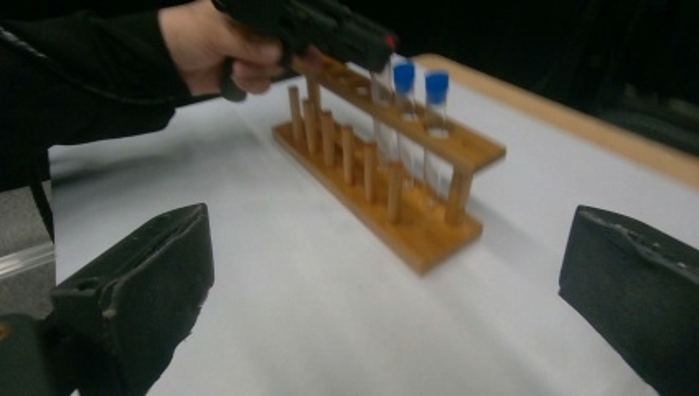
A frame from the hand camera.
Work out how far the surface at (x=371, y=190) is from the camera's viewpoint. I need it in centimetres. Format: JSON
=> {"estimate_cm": 29.1}
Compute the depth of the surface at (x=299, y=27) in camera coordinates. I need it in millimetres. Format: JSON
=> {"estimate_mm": 240}
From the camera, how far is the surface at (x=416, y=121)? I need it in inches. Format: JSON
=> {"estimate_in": 10.4}
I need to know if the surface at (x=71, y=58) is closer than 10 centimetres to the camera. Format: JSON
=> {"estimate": false}
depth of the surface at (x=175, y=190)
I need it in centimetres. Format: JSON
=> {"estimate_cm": 34.5}
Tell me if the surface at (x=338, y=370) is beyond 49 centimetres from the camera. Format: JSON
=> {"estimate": false}
